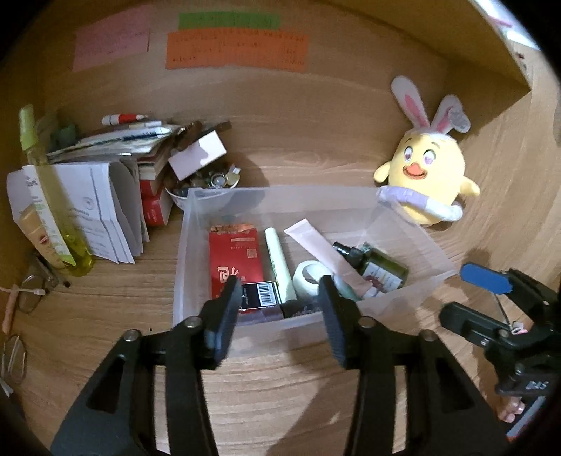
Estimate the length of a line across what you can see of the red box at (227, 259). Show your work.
Actual size ≈ 5.4 cm
Opposite edges: (210, 262), (260, 256)
Size in pixels = sqrt((260 - 210)^2 + (262 - 256)^2) = 50 px
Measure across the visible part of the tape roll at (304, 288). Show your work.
Actual size ≈ 4.1 cm
Opposite edges: (296, 294), (320, 262)
Size in pixels = sqrt((320 - 296)^2 + (294 - 262)^2) = 40 px
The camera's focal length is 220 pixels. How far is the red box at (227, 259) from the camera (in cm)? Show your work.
Distance from the camera = focal length * actual size / size in pixels = 220 * 5.4 / 50 = 23.8 cm
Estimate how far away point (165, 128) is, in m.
0.192
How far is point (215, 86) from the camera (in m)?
0.255
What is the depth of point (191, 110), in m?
0.268
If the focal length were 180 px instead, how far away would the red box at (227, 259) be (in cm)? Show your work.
Distance from the camera = focal length * actual size / size in pixels = 180 * 5.4 / 50 = 19.4 cm
